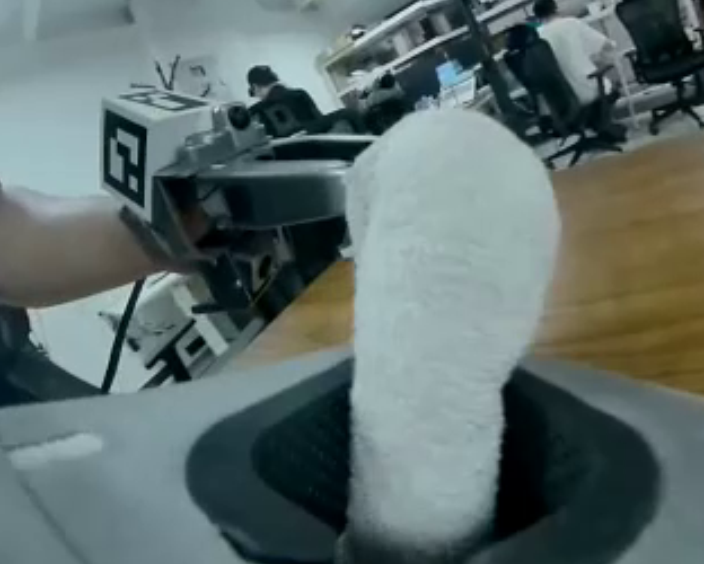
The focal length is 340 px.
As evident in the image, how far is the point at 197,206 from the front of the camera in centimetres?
20.5

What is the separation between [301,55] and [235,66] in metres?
0.911

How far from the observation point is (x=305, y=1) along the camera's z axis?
329.6cm

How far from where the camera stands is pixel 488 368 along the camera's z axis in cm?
7.3

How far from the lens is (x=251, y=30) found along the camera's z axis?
2892 millimetres

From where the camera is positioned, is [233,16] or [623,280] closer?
[623,280]

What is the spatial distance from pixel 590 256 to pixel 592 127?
2.280m

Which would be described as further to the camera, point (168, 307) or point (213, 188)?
point (168, 307)

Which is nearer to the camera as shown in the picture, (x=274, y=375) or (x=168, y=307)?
(x=274, y=375)

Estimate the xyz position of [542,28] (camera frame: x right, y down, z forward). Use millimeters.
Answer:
(1268, -1689, 1637)

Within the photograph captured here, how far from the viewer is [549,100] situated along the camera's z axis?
174.9 cm

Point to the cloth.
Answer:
(443,294)

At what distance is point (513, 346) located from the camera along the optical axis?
72mm

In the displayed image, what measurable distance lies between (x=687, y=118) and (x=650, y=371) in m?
2.891

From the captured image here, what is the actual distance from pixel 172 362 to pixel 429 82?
2.872 m

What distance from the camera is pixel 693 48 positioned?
1.271m

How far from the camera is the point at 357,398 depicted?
87 millimetres

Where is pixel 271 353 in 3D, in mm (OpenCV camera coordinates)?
(-119, 107, 537)
